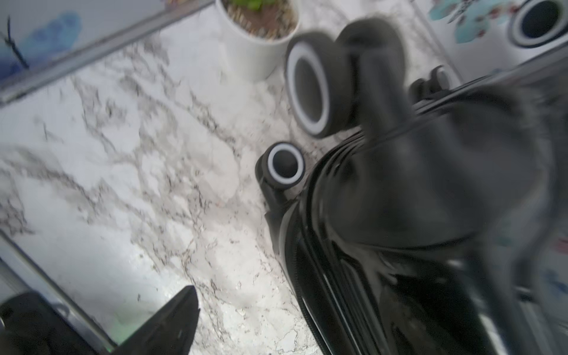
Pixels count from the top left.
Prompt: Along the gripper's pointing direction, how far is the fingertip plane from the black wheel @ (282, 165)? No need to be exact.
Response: Counting only the direction the gripper points, the black wheel @ (282, 165) is ahead of the jaw tips by 6 inches.

